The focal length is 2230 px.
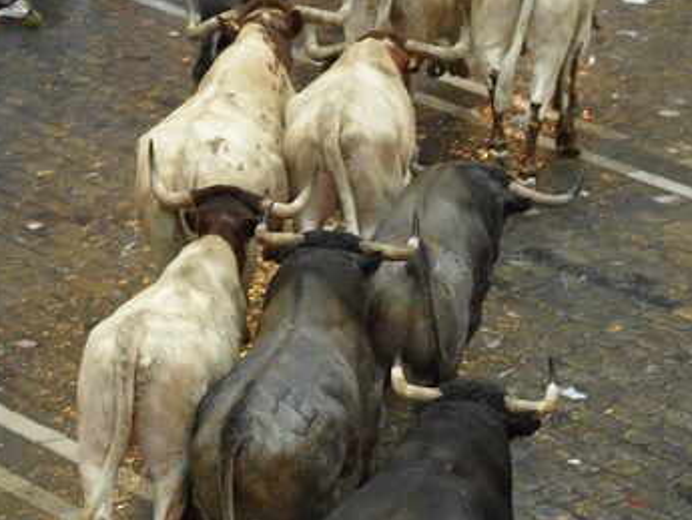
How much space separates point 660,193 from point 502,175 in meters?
3.10

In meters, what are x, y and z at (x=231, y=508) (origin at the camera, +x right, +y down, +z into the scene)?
(-0.54, 1.18, 10.61)

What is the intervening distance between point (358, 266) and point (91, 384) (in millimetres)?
1741

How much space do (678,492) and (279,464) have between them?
9.66ft

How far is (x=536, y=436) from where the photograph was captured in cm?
1299

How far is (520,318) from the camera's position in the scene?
1439 centimetres

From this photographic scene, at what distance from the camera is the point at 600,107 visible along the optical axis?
17.7 meters

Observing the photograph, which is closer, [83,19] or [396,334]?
[396,334]

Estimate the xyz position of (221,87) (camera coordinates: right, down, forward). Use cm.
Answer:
(-77, -107, 1380)

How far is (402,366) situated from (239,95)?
8.22ft

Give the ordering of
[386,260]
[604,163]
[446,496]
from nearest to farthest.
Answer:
[446,496], [386,260], [604,163]

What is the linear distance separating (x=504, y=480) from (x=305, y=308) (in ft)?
5.35

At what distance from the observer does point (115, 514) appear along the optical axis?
40.1 ft

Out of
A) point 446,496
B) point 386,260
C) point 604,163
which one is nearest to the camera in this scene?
point 446,496

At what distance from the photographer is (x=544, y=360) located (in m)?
13.9

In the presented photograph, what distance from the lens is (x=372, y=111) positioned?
13.6 metres

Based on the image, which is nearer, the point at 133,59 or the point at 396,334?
the point at 396,334

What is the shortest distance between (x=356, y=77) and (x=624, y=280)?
249 centimetres

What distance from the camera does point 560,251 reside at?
15.3 metres

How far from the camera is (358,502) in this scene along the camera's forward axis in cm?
991

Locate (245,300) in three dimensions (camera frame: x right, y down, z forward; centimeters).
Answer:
(-55, 22, 1219)

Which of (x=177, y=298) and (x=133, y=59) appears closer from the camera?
(x=177, y=298)

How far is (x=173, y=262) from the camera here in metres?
12.2
